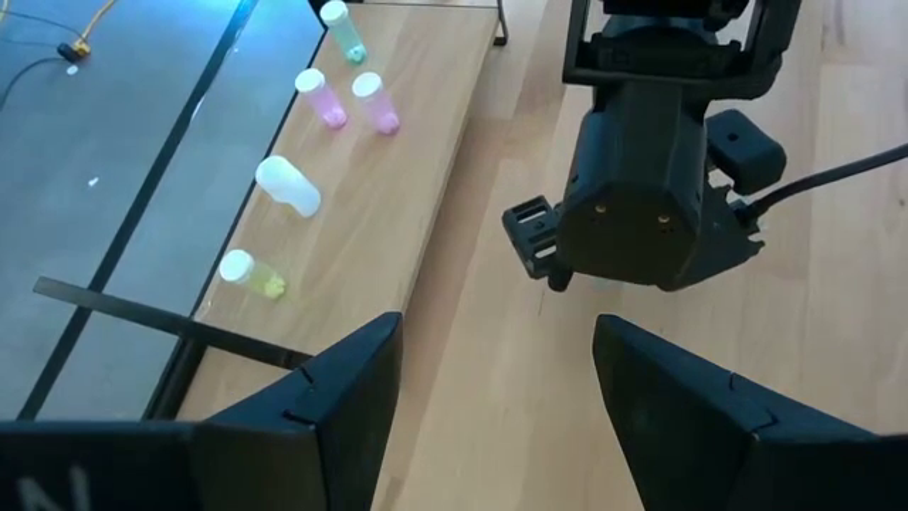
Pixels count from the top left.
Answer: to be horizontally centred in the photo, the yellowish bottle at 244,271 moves right.
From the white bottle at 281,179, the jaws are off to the right as seen in the photo.
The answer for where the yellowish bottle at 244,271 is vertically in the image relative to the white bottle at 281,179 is down.
